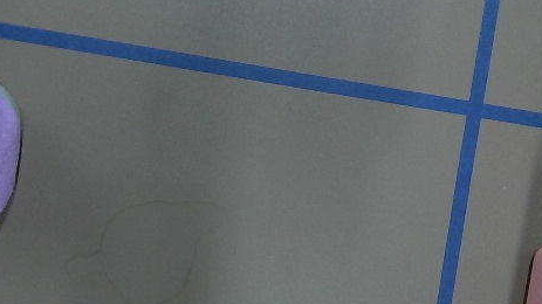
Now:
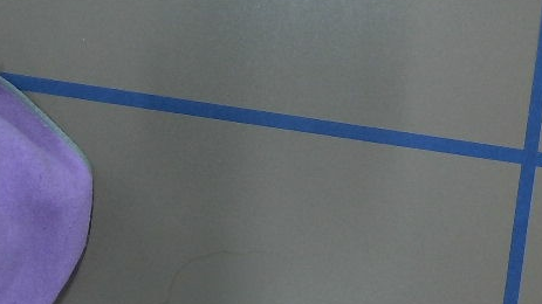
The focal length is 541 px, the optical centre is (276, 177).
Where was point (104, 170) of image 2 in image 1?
[34, 114]
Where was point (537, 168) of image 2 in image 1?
[483, 120]
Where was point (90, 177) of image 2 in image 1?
[18, 120]
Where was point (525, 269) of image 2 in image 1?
[467, 223]
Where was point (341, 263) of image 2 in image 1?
[279, 214]
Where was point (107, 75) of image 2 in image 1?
[37, 14]
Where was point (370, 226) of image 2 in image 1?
[310, 176]
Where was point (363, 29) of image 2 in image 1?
out of view
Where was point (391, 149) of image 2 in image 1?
[333, 97]
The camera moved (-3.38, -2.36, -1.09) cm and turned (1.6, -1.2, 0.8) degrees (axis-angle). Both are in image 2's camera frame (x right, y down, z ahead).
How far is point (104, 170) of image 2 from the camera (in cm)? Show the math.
In image 1: (34, 114)
Lens distortion: small
With the camera's turn undone = (34, 114) rotated by (-1.6, 1.2, -0.8) degrees = (47, 133)
Shift in x = 47 - 104 = -57 px
Pixels from centre = 47 - 276 = -229 px
Depth = (focal length × move right - pixels from centre × move ahead) / shift = (541 × (-3.38) - (-229) × (-1.09)) / (-57) = (-1828.58 - 249.61) / (-57) = -2078.19 / (-57) = 36.5 cm
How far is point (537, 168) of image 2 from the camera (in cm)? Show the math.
In image 1: (483, 120)
Lens distortion: small
With the camera's turn undone = (483, 120) rotated by (-1.6, 1.2, -0.8) degrees = (495, 132)
Shift in x = 495 - 537 = -42 px
Pixels from centre = 495 - 276 = 219 px
Depth = (focal length × move right - pixels from centre × move ahead) / shift = (541 × (-3.38) - 219 × (-1.09)) / (-42) = (-1828.58 - (-238.71)) / (-42) = -1589.87 / (-42) = 37.9 cm
